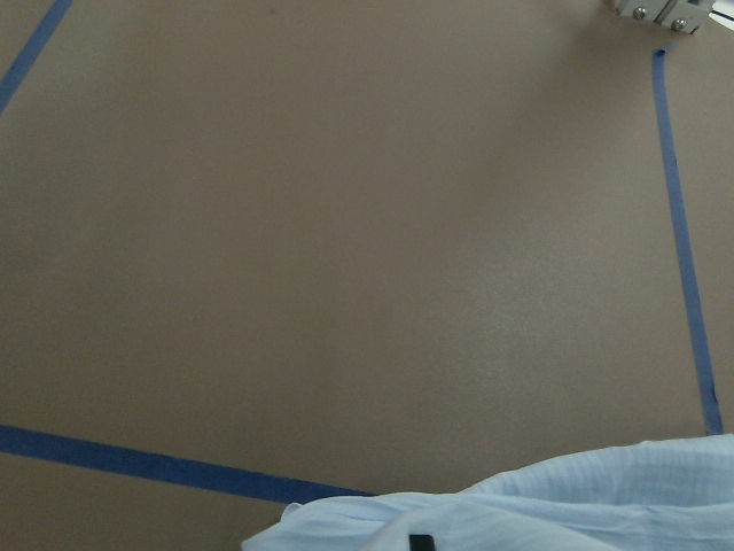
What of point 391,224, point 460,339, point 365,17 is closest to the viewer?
point 460,339

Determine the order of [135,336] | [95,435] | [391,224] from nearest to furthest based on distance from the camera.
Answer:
1. [95,435]
2. [135,336]
3. [391,224]

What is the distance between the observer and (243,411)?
0.236 meters

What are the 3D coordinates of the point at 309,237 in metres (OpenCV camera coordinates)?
(-0.031, -0.022, 0.281)

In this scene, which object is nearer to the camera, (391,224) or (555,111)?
(391,224)

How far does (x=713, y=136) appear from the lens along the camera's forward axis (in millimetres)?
371

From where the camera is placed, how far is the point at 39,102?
289 millimetres

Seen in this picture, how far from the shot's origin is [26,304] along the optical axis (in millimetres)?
241

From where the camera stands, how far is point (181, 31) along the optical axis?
0.330 meters

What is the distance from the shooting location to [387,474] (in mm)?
233

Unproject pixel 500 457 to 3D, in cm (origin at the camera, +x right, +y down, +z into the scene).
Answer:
(6.1, 8.2, 24.4)

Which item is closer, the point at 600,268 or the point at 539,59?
the point at 600,268

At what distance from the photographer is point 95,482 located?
8.41 inches

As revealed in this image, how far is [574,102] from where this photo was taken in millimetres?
361

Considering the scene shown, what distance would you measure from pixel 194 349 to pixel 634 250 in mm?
251

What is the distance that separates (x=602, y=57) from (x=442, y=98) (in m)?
0.139

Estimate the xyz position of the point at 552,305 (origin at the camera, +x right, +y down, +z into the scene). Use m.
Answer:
(0.099, 0.015, 0.287)

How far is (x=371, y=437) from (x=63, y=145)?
21.8 centimetres

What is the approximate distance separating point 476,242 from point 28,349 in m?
0.225

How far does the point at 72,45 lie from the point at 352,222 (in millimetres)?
197

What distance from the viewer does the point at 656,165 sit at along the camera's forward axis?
348 millimetres

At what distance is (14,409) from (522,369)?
229 millimetres

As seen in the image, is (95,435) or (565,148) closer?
(95,435)
